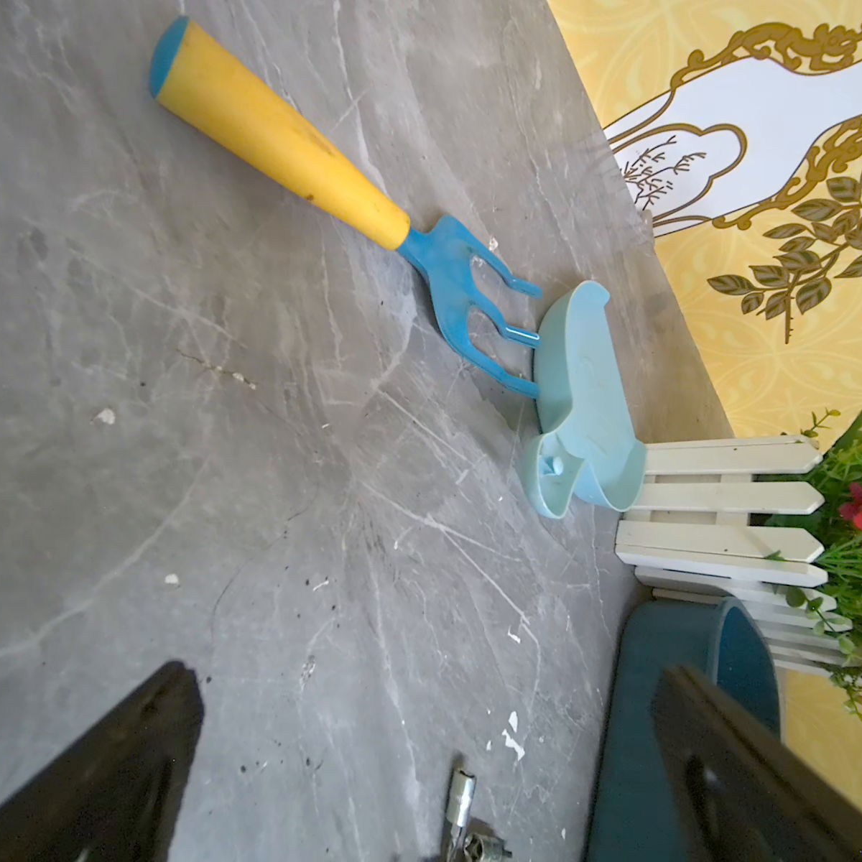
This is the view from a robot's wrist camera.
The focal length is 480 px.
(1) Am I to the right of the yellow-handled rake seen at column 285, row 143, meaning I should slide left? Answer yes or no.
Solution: yes
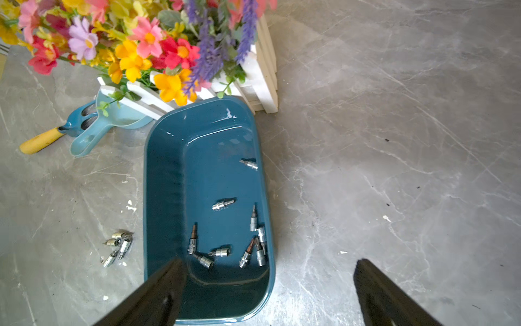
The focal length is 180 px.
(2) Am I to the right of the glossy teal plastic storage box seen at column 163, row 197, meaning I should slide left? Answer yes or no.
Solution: yes
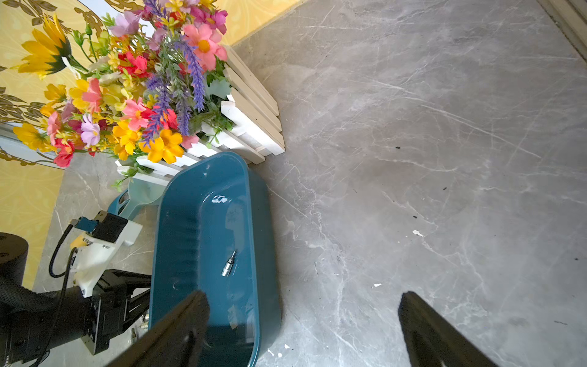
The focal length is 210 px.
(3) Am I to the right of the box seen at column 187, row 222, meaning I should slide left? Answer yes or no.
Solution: yes
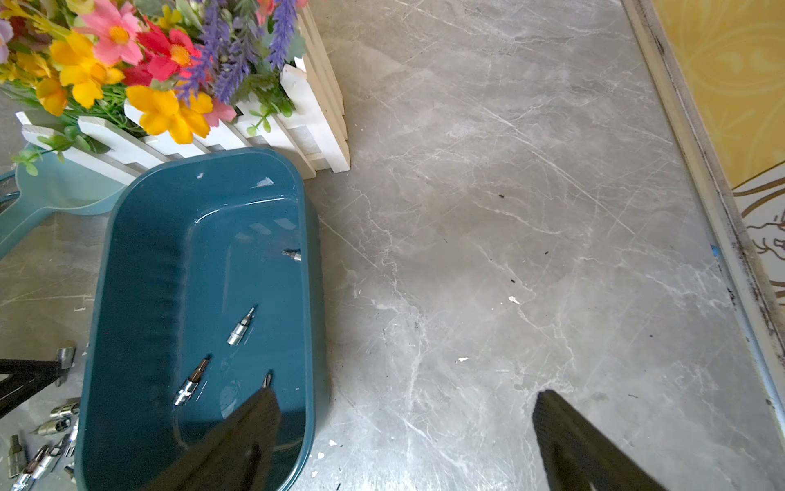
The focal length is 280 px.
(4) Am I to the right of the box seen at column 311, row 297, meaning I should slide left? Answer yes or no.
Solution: yes
